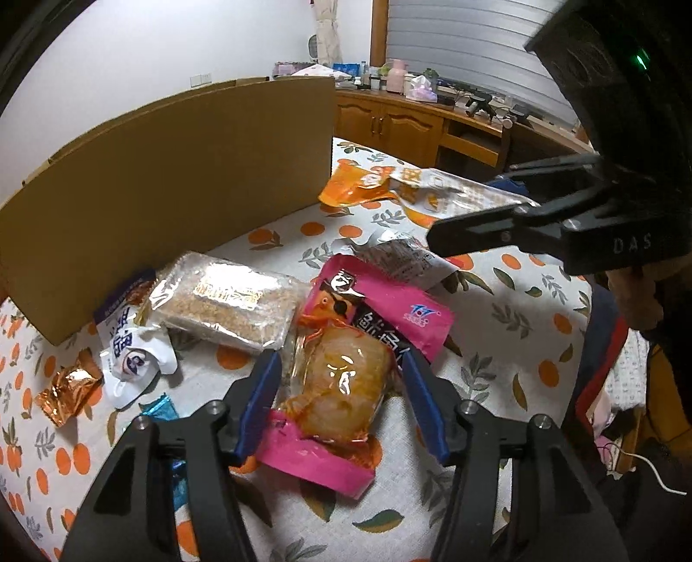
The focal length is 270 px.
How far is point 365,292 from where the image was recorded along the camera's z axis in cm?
12.7

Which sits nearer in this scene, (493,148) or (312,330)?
(312,330)

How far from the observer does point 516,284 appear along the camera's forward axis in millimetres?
189

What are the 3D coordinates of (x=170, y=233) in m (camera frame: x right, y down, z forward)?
(-0.126, -0.039, 0.161)

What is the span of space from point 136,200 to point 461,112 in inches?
57.12

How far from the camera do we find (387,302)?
124mm

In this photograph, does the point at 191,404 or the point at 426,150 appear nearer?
the point at 191,404

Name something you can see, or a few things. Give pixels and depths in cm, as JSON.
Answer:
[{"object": "orange-print tablecloth", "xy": [497, 298], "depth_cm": 17.8}, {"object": "cardboard box", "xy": [172, 182], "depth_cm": 13.8}]

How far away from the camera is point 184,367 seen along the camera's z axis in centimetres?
12.9

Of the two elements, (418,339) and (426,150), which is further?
(426,150)

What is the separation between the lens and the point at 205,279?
0.457ft

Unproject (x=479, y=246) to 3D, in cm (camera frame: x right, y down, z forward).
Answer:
(6.2, -1.9, 11.0)

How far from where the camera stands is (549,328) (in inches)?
6.29

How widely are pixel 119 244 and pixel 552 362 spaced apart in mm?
312

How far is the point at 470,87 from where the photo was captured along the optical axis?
3.708 ft

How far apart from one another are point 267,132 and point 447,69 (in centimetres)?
174.0

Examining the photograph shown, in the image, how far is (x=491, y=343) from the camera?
0.495 ft

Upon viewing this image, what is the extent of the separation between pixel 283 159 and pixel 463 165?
139.1cm
